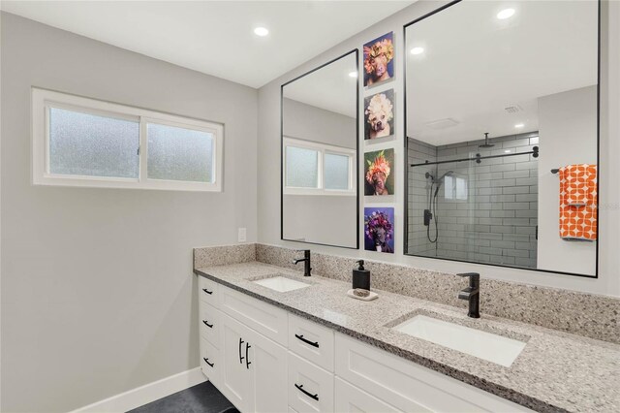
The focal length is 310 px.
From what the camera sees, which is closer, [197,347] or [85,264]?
[85,264]

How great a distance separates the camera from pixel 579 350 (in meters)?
1.04

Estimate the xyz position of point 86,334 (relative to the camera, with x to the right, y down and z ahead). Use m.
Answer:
(-1.46, 0.84, 2.00)

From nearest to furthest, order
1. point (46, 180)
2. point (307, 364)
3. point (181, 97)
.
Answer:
point (307, 364) < point (46, 180) < point (181, 97)

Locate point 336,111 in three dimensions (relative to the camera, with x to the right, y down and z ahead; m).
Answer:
(0.19, -0.67, 2.14)

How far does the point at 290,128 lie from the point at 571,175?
184 cm

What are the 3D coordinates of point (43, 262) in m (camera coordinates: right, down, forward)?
(-1.63, 0.34, 1.86)

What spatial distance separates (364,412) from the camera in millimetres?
1201

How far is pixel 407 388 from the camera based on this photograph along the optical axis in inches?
42.3

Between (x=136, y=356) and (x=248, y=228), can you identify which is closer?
(x=136, y=356)

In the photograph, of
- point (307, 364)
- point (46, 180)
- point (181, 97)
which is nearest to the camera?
point (307, 364)

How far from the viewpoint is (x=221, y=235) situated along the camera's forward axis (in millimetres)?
2625

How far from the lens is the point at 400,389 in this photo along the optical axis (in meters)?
1.09

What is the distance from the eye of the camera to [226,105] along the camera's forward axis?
2.67 m

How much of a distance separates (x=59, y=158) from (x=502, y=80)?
8.44 feet

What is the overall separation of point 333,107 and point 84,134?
1.72 m

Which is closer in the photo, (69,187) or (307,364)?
(307,364)

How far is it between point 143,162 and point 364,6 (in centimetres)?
183

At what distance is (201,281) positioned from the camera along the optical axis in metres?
2.44

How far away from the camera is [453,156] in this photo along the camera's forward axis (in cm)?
156

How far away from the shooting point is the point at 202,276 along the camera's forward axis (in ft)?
7.86

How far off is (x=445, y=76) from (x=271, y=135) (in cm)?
152

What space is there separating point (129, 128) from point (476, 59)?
2269 millimetres
